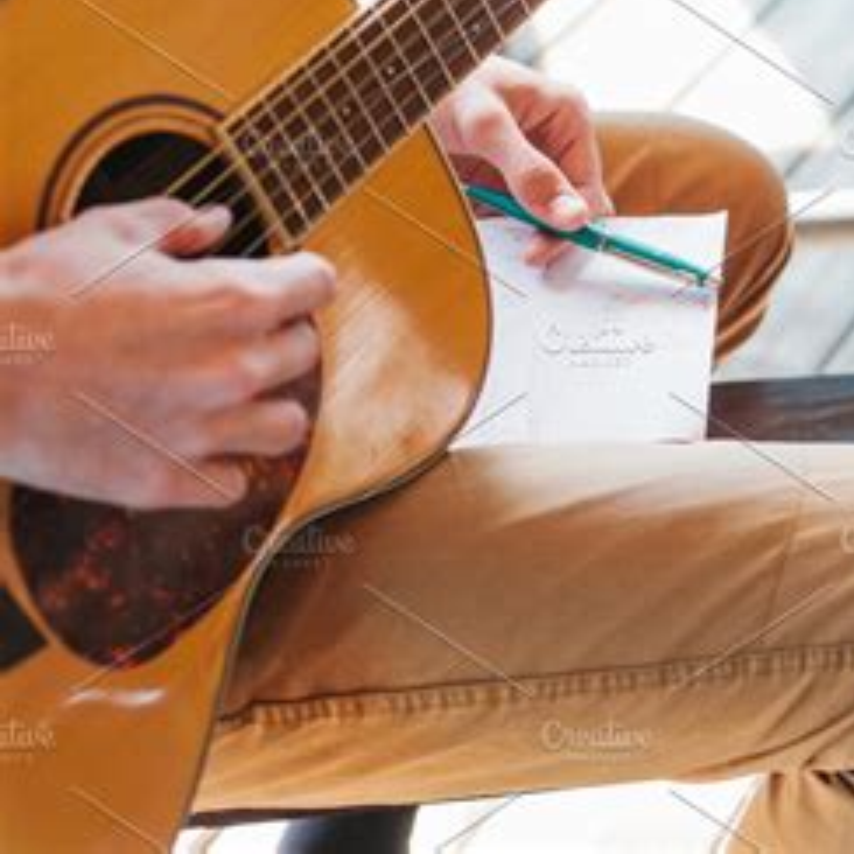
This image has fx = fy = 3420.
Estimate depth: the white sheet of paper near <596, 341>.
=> Roughly 162.7 cm.
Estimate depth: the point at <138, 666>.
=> Roughly 137.0 cm.
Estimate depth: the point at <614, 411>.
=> Roughly 159.6 cm.
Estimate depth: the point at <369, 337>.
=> Roughly 145.7 cm.
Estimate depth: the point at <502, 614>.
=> Roughly 143.6 cm.
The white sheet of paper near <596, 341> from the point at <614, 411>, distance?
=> Looks like 4.6 cm.
